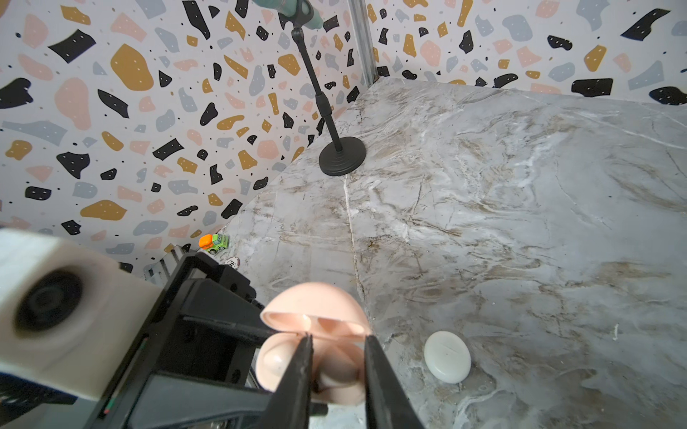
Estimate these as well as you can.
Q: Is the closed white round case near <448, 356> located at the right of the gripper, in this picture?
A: Yep.
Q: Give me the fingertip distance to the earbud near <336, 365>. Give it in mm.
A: Right now, the earbud near <336, 365> is 6 mm from the gripper tips.
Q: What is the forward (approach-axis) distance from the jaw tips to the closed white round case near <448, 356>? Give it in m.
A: Ignoring sideways offset, the closed white round case near <448, 356> is ahead of the fingertips along the gripper's pointing direction by 0.112 m.
